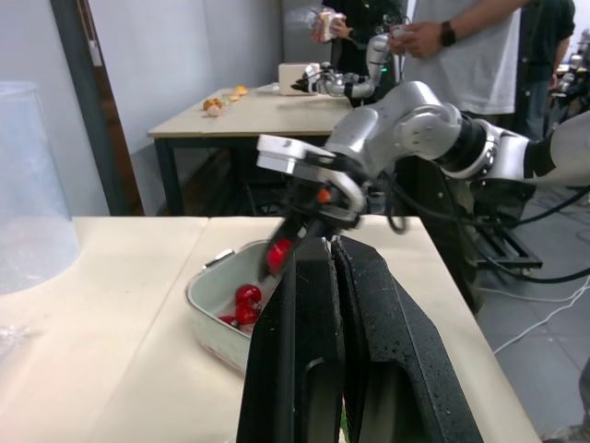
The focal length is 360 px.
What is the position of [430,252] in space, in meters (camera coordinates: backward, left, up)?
(-0.530, -0.196, -0.044)

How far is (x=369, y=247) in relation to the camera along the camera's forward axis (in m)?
0.086

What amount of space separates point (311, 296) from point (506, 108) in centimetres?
111.0

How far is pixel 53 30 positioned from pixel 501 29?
47.21 inches

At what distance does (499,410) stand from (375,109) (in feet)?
1.002

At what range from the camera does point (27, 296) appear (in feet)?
1.647

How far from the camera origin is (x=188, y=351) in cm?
39.4

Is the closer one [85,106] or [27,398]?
[27,398]

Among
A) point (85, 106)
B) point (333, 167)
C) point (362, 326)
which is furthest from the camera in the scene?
point (85, 106)

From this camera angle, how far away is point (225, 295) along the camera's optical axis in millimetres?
428

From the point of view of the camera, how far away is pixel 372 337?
0.061 meters

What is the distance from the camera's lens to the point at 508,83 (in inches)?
37.82

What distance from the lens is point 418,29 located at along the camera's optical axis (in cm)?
95.0

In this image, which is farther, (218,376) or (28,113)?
(28,113)

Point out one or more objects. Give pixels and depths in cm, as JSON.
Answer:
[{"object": "person", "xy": [470, 46], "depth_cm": 95.3}]

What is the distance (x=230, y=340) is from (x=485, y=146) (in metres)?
0.315

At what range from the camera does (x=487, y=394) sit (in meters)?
0.334

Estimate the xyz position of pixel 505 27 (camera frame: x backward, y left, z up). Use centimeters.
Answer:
(-93.4, -54.3, 50.5)
